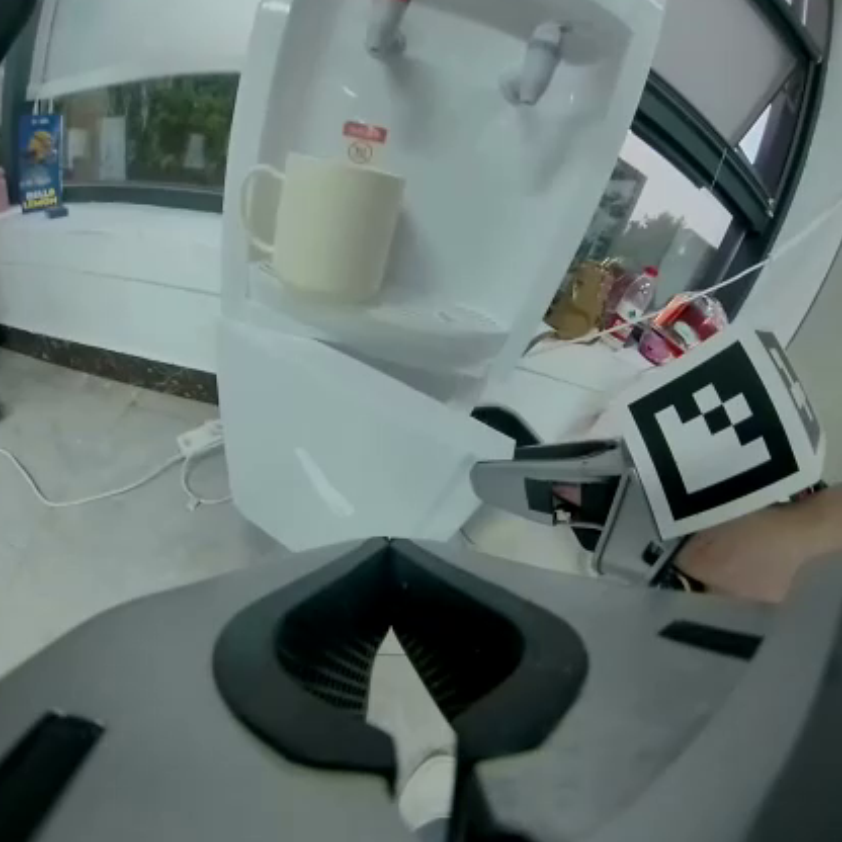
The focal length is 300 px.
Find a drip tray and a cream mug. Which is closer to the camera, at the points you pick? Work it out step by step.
Drip tray: pixel (444, 316), depth ~ 25.7 cm
Cream mug: pixel (332, 225), depth ~ 17.6 cm
Compare the depths: 17.6 < 25.7
Closer to the camera: cream mug
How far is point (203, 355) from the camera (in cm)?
60.3
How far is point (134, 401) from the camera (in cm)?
61.1
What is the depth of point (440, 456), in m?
0.239
